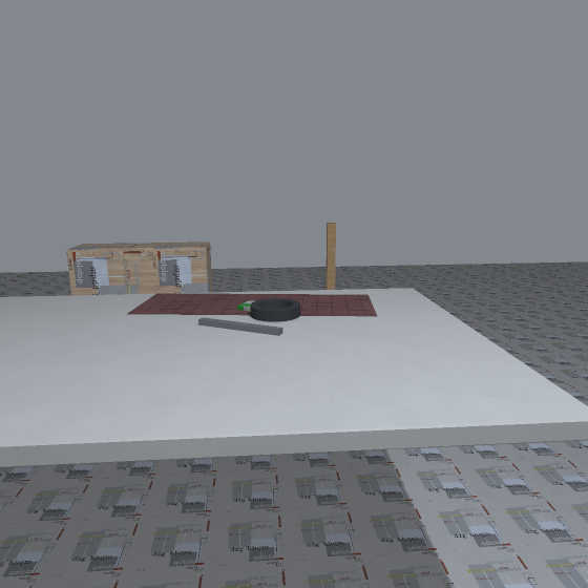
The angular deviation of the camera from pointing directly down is 77°.
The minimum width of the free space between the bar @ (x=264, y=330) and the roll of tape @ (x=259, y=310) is 6 cm.
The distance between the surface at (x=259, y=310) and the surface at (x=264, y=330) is 9 cm.
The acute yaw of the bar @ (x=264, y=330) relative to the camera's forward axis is 66°.
